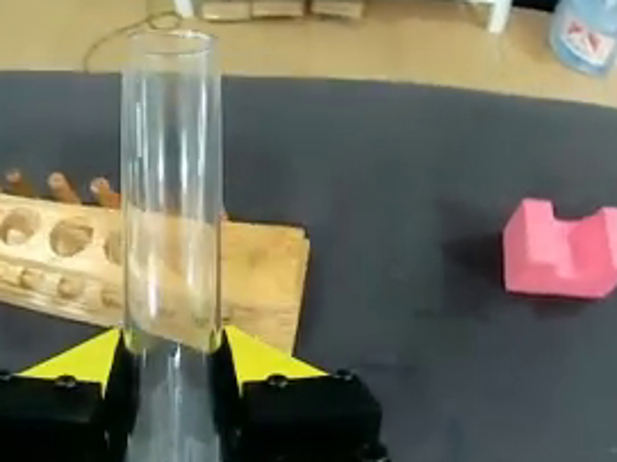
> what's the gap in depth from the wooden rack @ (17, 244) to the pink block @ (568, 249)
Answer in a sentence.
From the camera, the pink block @ (568, 249) is more distant than the wooden rack @ (17, 244) by 60 millimetres.
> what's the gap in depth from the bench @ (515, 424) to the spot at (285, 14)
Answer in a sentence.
From the camera, the spot at (285, 14) is more distant than the bench @ (515, 424) by 1301 millimetres.
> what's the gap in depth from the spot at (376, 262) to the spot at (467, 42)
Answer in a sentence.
From the camera, the spot at (467, 42) is more distant than the spot at (376, 262) by 1215 millimetres.
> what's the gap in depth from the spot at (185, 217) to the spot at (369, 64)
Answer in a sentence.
From the camera, the spot at (369, 64) is more distant than the spot at (185, 217) by 1356 millimetres.
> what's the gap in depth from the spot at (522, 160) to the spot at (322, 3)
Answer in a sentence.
From the camera, the spot at (322, 3) is more distant than the spot at (522, 160) by 1193 millimetres.
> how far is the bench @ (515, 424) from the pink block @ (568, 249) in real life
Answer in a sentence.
The 3D distance between the pink block @ (568, 249) and the bench @ (515, 424) comes to 105 millimetres.
